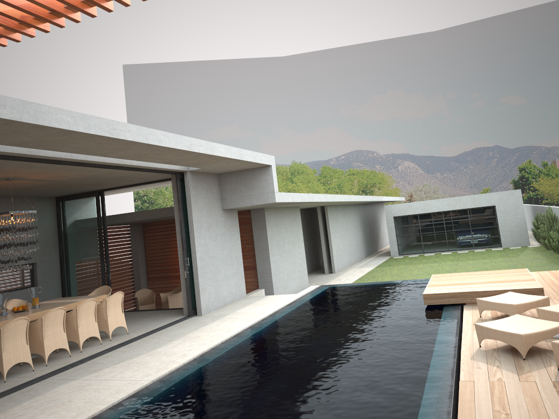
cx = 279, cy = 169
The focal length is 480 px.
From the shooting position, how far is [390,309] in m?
9.16

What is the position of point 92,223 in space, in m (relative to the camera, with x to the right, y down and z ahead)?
(-5.04, 1.48, 13.00)

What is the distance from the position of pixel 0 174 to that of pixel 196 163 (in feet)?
11.6

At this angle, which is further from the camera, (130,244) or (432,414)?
(130,244)

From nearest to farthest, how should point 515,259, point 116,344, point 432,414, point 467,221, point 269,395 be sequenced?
point 432,414, point 269,395, point 116,344, point 515,259, point 467,221

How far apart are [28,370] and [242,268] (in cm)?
613

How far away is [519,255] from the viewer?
20.1m

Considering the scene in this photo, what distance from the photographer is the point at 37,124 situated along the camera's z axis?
5.44m

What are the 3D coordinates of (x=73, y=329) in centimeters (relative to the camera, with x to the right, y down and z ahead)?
(-362, 281, 846)

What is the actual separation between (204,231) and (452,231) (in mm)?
17578

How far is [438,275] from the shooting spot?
36.0 feet

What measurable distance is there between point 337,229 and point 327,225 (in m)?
1.30

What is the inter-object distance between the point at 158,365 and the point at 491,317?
17.0 ft

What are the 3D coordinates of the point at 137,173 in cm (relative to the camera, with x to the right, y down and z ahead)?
(-311, 10, 1059)

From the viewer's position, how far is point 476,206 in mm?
24666

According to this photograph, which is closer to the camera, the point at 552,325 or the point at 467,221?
the point at 552,325

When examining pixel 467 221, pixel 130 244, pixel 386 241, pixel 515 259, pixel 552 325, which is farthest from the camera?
pixel 386 241

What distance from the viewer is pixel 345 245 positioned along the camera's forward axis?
2334 cm

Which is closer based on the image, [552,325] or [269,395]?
[269,395]

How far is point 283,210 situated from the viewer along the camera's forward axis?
16.3m

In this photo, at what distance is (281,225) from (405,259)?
33.0 ft

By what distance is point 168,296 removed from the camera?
14.1m

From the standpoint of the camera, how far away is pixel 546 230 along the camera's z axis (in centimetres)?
1941
